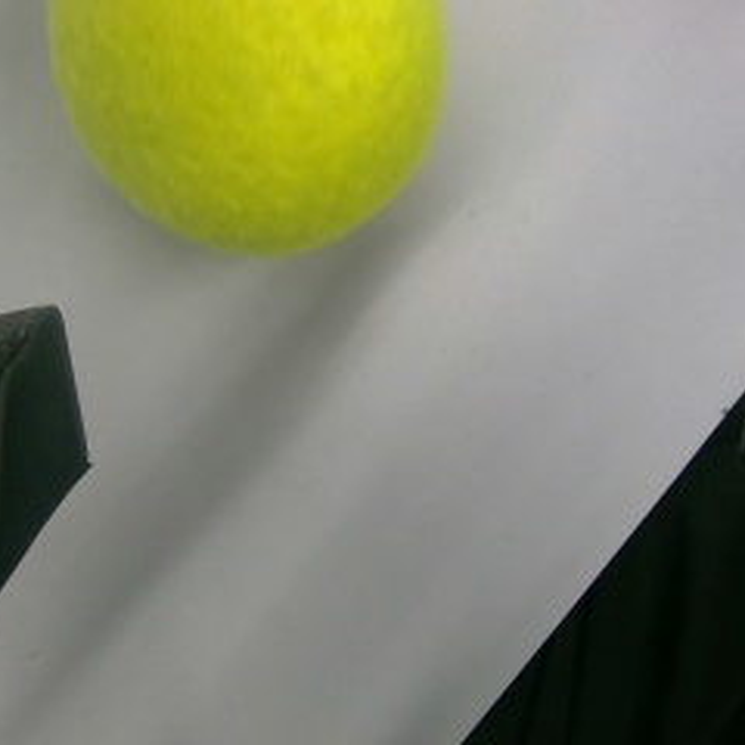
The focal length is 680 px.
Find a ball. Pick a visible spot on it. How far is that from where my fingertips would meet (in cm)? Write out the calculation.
Where the fingertips would meet: at (415, 343), depth ≈ 10.8 cm
Ball: at (246, 107), depth ≈ 9.5 cm
Forward = object depth − fingertip depth = 9.5 − 10.8 = -1.3 cm
Right of the fingertips ≈ -2.4 cm
Down from the fingertips ≈ -3.3 cm
Straight-line distance = √(forward² + right² + down²) = √((-1.3)² + (-2.4)² + (-3.3)²) = 4.3 cm
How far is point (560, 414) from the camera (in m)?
0.189
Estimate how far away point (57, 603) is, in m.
0.159
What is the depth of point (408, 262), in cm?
16.9
